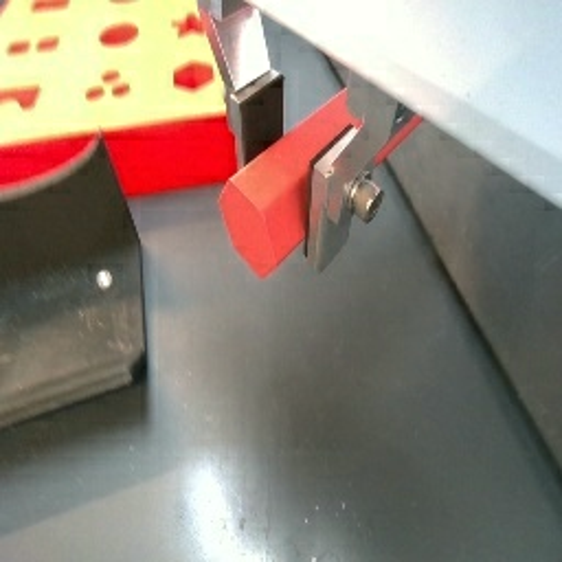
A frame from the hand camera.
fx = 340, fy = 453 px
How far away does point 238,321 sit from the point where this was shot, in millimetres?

226 mm

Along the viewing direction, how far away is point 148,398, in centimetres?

20.2 cm

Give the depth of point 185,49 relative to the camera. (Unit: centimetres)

29.5 cm

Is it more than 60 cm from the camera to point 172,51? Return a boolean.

false

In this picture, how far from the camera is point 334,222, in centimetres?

11.6 cm

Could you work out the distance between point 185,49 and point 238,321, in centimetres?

19.2 cm

